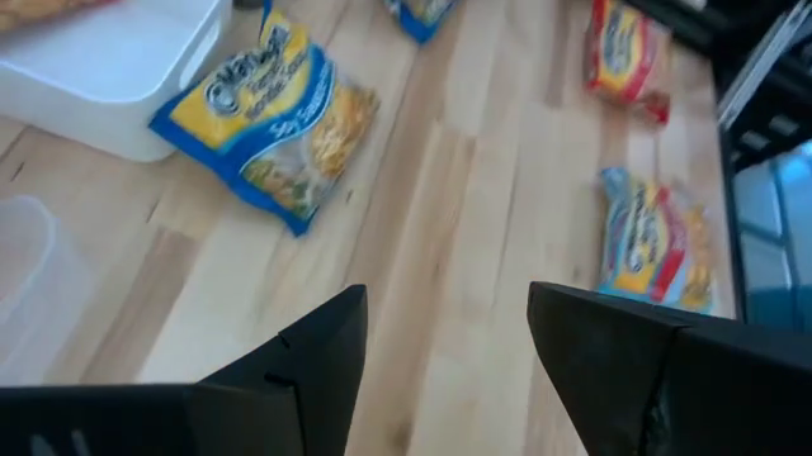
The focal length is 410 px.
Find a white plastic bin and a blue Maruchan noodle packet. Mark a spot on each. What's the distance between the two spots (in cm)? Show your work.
White plastic bin: at (46, 279), depth ≈ 24.0 cm
Blue Maruchan noodle packet: at (272, 120), depth ≈ 27.2 cm
Difference across the image ≈ 16.0 cm
Depth difference = 27.2 - 24.0 = 3.2 cm
Distance = √(difference across the image² + depth difference²) = √(16.0² + 3.2²) = 16.3 cm
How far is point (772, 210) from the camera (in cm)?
229.5
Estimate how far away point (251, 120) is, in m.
0.266
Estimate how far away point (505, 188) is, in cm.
38.2
